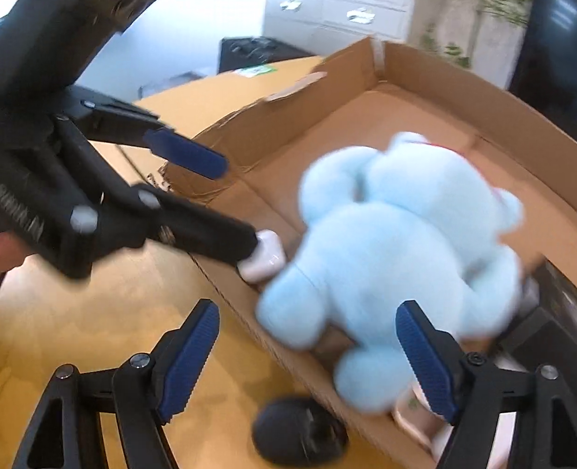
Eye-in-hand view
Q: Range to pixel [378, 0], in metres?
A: The depth is 0.812 metres.
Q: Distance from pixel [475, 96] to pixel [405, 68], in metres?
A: I'd say 0.109 metres.
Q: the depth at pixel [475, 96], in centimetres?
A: That's 28.4 centimetres.
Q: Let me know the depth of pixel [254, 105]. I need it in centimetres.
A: Pixel [254, 105] sits about 27.7 centimetres away.
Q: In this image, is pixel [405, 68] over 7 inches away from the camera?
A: yes
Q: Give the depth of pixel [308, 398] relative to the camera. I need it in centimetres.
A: 17.4 centimetres from the camera.
